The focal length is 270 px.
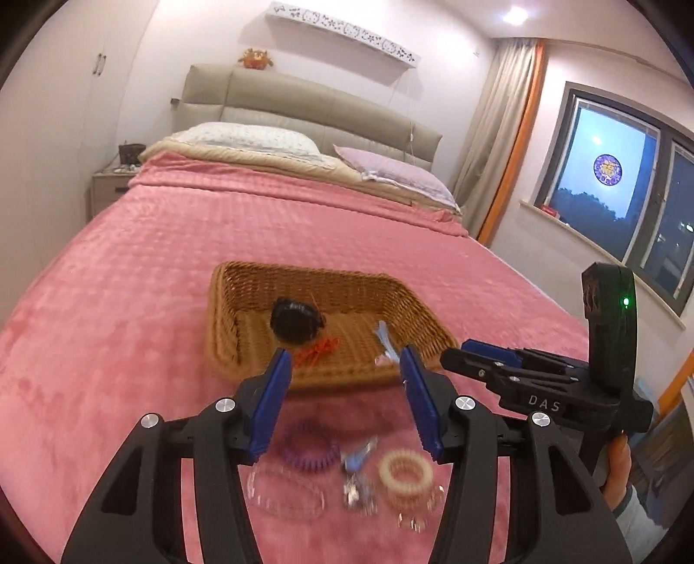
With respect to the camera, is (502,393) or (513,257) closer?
(502,393)

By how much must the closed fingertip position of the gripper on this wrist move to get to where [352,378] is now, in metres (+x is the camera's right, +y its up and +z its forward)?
(0.006, -0.045, 0.095)

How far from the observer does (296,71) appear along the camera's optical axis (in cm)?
133.9

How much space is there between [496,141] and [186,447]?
245.6 centimetres

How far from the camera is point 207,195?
70.4cm

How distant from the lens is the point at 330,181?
113.0 centimetres

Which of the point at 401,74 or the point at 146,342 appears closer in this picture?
the point at 146,342

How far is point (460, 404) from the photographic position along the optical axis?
7.7cm

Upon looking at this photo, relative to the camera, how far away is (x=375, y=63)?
1451mm

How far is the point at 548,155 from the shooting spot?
57.49 inches

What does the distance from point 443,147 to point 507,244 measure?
101.0 centimetres

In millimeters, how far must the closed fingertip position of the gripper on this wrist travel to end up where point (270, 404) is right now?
51

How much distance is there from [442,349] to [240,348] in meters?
0.247

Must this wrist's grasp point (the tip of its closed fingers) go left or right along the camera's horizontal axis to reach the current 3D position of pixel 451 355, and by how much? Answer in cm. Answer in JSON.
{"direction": "right", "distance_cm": 7.9}

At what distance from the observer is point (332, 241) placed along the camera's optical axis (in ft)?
2.172

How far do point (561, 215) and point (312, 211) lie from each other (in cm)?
187.9

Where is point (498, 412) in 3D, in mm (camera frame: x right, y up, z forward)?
(214, -177, 303)

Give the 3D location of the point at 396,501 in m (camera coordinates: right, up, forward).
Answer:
(0.045, -0.192, 0.179)

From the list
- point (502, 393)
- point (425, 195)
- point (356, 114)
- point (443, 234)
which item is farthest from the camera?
point (356, 114)

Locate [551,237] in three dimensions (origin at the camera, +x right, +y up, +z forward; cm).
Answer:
(148.6, 36.4, 149.9)

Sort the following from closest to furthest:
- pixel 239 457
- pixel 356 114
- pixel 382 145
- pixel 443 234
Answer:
1. pixel 239 457
2. pixel 443 234
3. pixel 356 114
4. pixel 382 145

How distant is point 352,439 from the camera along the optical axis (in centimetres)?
23.0

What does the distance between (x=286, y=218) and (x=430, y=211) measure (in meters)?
0.969

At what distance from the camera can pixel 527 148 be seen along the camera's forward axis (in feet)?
5.225

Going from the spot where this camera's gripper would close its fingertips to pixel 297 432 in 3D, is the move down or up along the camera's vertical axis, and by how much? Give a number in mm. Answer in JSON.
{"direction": "down", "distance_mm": 99}

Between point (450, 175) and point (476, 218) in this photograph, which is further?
point (450, 175)

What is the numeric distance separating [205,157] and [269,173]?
0.921ft
